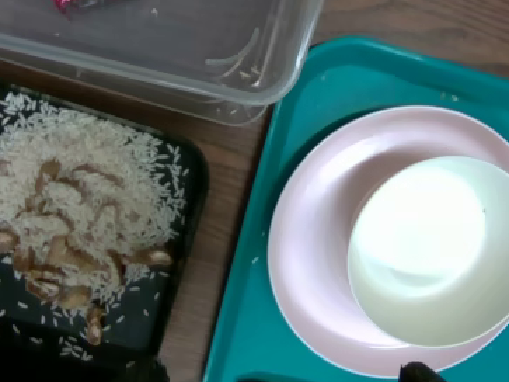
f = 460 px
[request] For the gripper to distance itself from the black tray seen at (x=17, y=367), does it need to move left or right?
[reply] right
[request] Should a helper move the pale round plate seen at (x=400, y=135) left or right, as seen here, to put it in line with the gripper?
[reply] left
[request] As seen in the frame, should the black tray seen at (x=17, y=367) be carried up or down to reach the pale round plate seen at (x=400, y=135)?
[reply] up
